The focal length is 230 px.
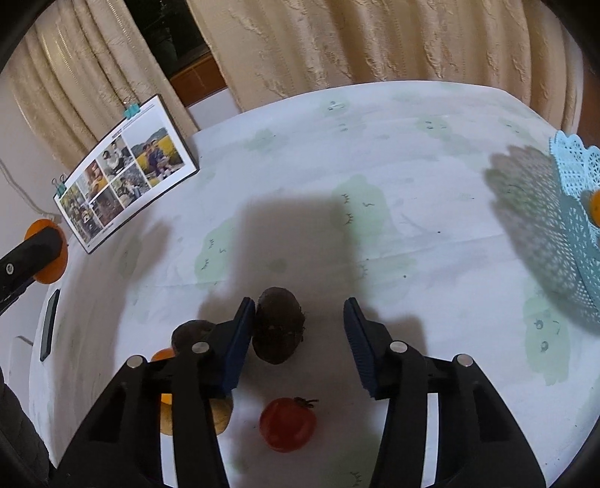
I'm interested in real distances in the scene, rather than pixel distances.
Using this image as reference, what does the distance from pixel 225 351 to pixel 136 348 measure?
14.8cm

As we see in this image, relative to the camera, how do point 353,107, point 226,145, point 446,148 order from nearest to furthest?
point 446,148
point 353,107
point 226,145

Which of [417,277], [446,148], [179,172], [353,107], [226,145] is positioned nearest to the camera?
[417,277]

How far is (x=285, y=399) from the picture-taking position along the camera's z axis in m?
0.091

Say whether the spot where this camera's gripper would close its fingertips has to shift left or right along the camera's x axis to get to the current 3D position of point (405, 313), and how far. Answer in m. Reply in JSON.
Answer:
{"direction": "right", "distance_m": 0.058}

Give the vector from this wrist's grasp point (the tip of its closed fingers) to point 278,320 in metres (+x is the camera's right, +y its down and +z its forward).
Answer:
(-0.010, 0.000, -0.020)

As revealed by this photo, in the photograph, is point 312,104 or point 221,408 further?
point 312,104

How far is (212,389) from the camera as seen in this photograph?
0.063m

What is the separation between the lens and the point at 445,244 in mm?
128

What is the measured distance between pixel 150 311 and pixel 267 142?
0.243m

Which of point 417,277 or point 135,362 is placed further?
point 417,277

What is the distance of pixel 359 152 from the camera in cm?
21.0

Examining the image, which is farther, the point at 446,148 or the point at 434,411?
the point at 446,148

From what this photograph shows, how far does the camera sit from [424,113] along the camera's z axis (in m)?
0.226

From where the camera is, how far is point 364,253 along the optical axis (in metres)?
0.145

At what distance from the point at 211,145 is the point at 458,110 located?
380mm

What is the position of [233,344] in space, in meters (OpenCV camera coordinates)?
(-0.025, 0.038, 0.081)

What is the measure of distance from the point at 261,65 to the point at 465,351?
0.641 metres

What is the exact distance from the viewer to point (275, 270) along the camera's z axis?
159 mm

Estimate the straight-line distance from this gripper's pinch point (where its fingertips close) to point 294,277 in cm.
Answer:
2.7

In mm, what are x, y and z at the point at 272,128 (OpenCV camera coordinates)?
(-37, -171, 306)

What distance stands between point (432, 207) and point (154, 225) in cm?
30.8

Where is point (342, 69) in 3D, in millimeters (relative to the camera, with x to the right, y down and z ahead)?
(121, -469, 474)

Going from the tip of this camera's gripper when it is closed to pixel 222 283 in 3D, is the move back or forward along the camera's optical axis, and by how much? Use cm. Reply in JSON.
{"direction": "forward", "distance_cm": 3.8}

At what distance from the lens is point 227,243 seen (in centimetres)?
19.2

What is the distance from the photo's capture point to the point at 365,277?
13.5 cm

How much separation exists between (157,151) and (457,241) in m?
0.373
